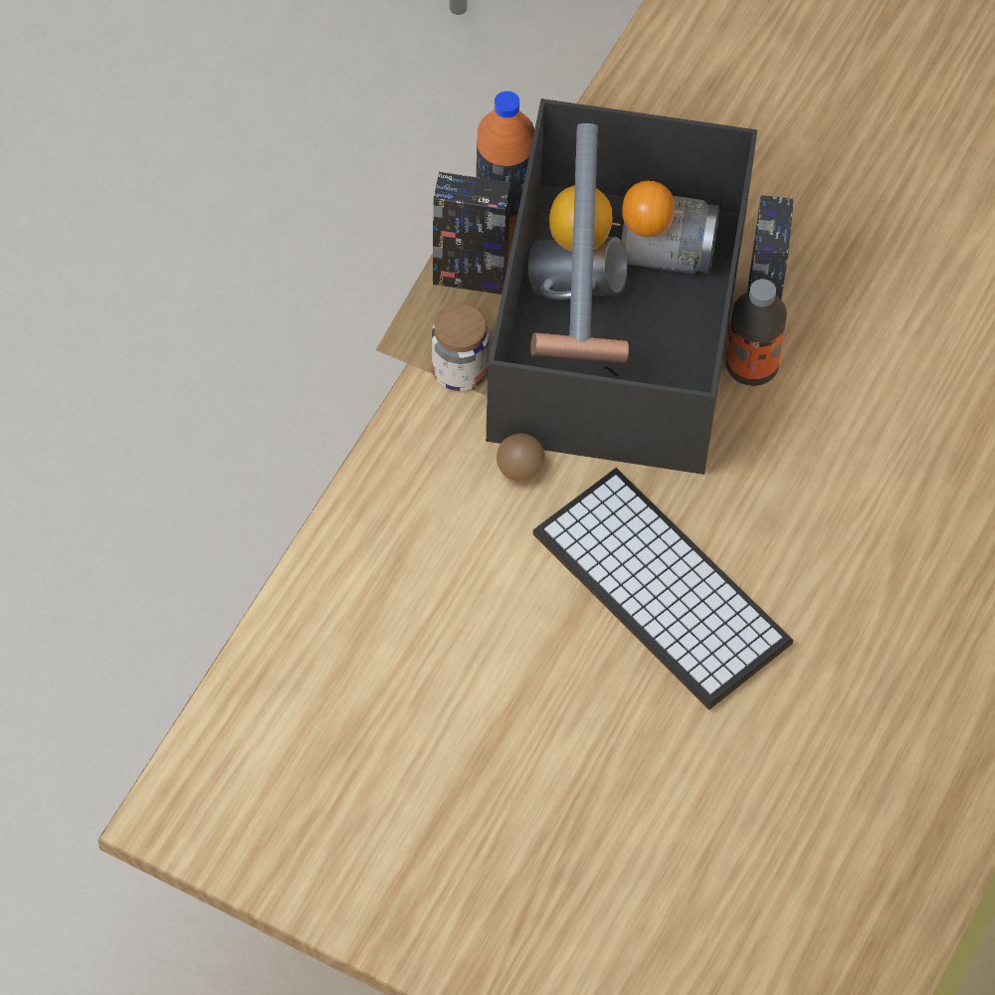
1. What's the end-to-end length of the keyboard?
0.30 metres
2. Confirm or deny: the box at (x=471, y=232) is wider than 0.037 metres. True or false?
true
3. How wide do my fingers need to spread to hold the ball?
0.06 metres
